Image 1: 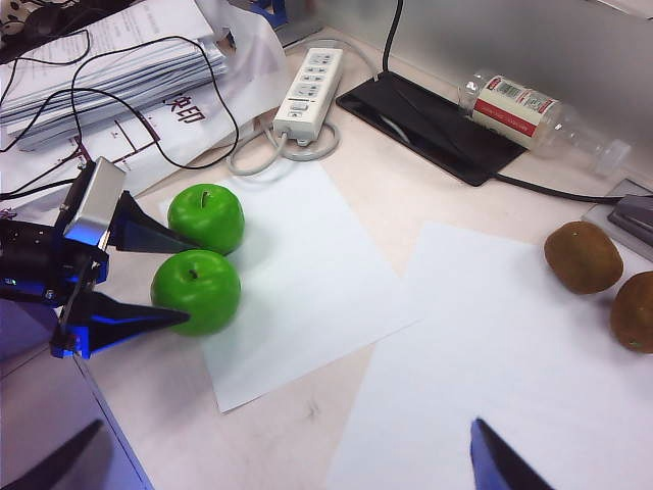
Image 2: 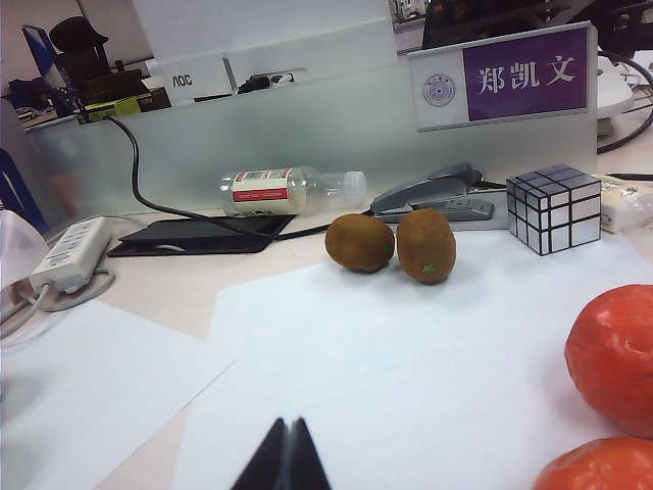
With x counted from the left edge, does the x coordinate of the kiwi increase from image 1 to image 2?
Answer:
No
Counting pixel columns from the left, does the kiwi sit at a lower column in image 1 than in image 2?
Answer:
No
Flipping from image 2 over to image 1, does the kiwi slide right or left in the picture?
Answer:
Right
